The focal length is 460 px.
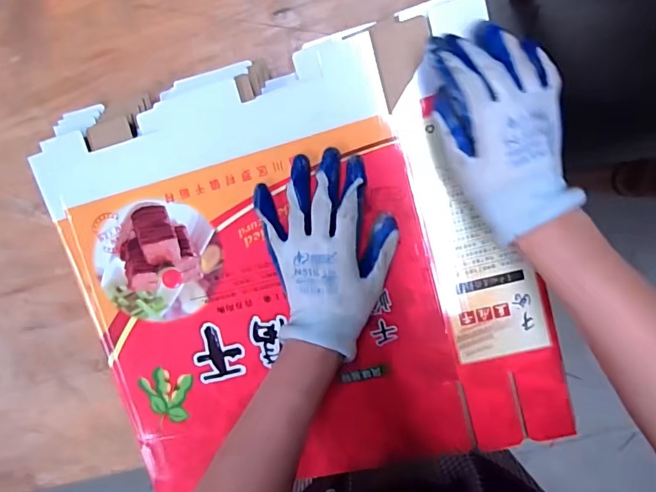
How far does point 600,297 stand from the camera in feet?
1.086

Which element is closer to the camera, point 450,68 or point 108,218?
point 450,68

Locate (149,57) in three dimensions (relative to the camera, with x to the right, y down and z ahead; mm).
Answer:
(-200, -210, 503)

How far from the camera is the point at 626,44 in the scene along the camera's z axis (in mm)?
1108

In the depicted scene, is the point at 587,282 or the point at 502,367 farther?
the point at 502,367

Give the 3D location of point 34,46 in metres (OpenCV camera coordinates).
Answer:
(-0.333, -0.226, 0.503)

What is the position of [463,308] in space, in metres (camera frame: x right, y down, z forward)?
(0.128, 0.060, 0.443)

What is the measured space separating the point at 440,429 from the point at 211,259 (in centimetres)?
28.7

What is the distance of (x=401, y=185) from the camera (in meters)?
0.433

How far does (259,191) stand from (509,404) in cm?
31.9

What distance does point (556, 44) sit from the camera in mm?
1229

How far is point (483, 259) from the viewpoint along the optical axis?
43.8 centimetres

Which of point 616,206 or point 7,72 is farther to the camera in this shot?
point 616,206

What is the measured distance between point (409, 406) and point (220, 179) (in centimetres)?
29.5

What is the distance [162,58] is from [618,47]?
110.3cm

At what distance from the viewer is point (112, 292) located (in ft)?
1.577

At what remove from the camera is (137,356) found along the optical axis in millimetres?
487

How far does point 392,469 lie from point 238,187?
42.0 centimetres

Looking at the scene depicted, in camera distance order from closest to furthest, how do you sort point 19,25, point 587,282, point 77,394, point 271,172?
point 587,282 → point 271,172 → point 19,25 → point 77,394

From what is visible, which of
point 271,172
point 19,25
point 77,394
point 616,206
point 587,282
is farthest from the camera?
point 616,206

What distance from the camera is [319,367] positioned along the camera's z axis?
1.304 ft

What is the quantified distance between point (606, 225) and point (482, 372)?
107.7 centimetres

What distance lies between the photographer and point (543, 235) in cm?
34.5
